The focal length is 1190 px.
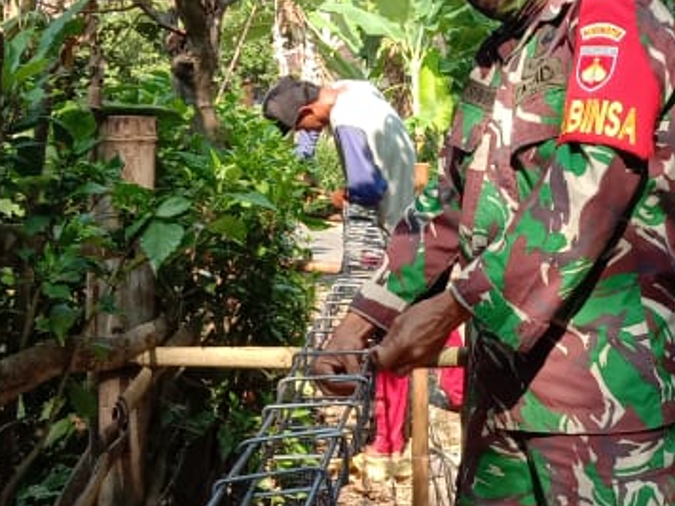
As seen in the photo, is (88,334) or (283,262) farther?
(283,262)

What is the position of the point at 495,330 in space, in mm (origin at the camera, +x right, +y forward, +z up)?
(277, 2054, -135)

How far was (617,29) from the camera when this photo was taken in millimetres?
2003

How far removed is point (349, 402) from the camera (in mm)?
2799

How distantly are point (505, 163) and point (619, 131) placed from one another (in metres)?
0.30

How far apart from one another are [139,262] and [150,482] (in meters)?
0.78

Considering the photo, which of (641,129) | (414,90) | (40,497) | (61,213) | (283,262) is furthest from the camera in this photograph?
(414,90)

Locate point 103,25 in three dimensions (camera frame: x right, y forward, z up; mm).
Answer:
(-1022, 5495, 1014)

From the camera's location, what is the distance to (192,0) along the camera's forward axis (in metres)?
3.62

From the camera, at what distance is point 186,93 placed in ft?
13.0

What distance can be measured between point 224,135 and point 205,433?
1.05 m

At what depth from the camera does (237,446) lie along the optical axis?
11.1 ft

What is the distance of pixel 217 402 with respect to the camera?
151 inches

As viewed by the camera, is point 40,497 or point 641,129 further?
point 40,497

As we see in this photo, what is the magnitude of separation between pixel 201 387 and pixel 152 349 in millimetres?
814

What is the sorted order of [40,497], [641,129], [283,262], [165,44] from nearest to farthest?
[641,129] < [40,497] < [283,262] < [165,44]

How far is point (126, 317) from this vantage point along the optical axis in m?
2.95

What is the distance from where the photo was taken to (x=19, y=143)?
2.30m

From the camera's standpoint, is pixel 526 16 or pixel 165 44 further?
pixel 165 44

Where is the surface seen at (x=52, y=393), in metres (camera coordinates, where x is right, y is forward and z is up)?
(-0.65, 2.87, -0.32)

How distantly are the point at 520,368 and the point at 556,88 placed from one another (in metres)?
0.51

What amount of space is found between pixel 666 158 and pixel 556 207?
29 centimetres

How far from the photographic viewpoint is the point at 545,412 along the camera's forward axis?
2088 mm
